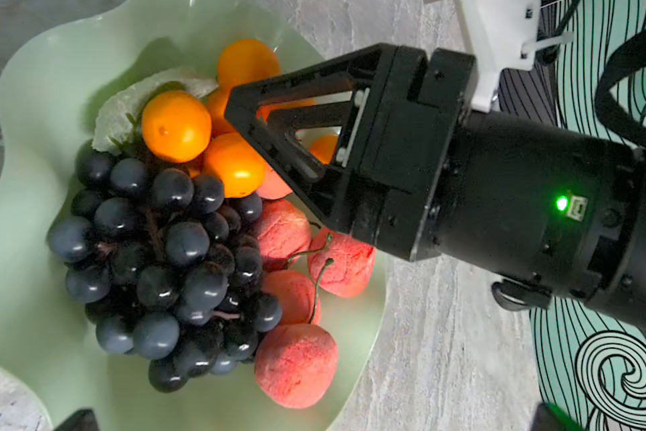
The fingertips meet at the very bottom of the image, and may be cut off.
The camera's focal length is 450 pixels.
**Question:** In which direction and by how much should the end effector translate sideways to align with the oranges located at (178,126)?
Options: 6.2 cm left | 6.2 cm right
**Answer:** 6.2 cm left

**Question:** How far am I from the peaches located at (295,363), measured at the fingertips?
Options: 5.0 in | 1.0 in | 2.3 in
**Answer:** 5.0 in

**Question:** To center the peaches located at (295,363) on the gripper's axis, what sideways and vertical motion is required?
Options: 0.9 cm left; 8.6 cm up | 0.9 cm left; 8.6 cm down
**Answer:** 0.9 cm left; 8.6 cm down

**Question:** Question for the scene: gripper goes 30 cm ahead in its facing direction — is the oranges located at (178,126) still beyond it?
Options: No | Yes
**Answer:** No

